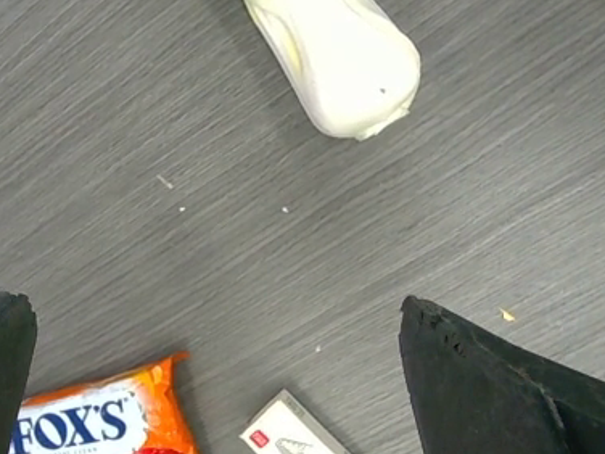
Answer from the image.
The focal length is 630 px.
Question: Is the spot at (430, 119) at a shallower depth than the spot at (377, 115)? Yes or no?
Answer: No.

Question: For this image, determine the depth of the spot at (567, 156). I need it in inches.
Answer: The camera is 11.9 inches from the spot at (567, 156).

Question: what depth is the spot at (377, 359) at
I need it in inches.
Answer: 12.6 inches.

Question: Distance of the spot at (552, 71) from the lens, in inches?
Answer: 11.8 inches, roughly.

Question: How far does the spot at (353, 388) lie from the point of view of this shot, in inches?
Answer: Maybe 12.7 inches.

